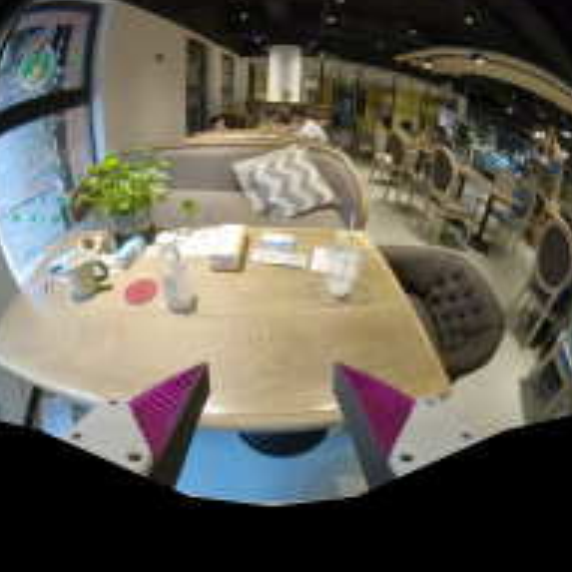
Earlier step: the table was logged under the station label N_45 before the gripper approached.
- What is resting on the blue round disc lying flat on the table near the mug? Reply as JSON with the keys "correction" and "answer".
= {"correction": "The round disc near the mug is red, not blue.", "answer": "Nothing is resting on it."}
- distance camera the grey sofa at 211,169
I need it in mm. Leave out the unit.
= 1530
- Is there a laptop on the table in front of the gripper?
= No, there isn't.
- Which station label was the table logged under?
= N_45
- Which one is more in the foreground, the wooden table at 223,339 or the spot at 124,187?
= wooden table
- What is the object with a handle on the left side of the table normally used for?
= It is normally used for drinking hot drinks such as coffee or tea.
